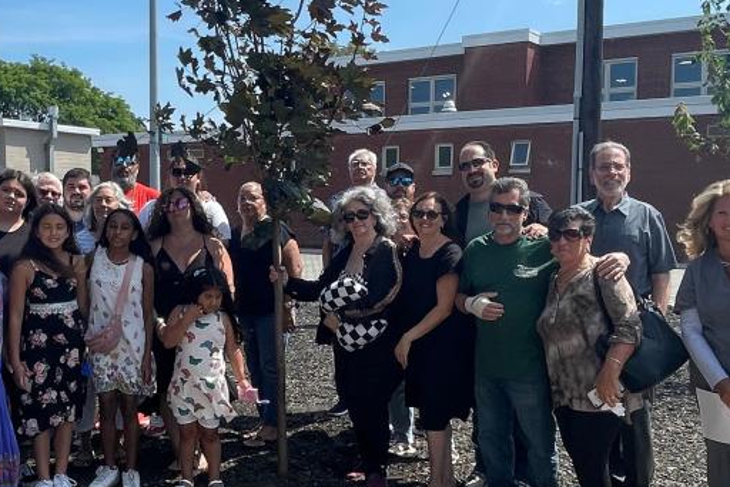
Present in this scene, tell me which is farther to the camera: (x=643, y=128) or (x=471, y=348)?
(x=643, y=128)

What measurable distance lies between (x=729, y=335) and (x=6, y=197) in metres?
3.95

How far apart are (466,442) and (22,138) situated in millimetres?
29300

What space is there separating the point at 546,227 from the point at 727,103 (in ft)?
26.3

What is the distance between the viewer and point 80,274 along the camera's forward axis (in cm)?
474

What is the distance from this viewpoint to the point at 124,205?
16.5 ft

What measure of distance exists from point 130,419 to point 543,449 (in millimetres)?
2377

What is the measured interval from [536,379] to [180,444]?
211 centimetres

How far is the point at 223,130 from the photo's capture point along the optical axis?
490cm

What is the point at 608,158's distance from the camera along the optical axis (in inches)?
198

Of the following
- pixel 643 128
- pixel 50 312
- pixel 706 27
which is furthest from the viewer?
pixel 643 128

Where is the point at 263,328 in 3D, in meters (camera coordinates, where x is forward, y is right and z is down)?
(5.95, -0.75, 0.62)

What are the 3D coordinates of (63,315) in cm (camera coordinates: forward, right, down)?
(461, -176, 42)

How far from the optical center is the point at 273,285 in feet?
19.1

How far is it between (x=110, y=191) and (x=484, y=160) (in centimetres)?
250

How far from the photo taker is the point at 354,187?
524 centimetres

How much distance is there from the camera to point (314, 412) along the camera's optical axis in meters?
6.92

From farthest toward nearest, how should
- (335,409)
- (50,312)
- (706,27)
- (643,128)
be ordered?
1. (643,128)
2. (706,27)
3. (335,409)
4. (50,312)

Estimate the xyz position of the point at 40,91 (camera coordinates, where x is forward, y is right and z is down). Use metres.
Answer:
(51.77, -21.40, -10.05)

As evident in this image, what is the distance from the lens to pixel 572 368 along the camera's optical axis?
4.29m

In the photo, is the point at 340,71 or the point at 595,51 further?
the point at 595,51

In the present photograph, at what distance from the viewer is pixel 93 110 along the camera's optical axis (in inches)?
2150

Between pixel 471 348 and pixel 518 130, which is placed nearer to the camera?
pixel 471 348
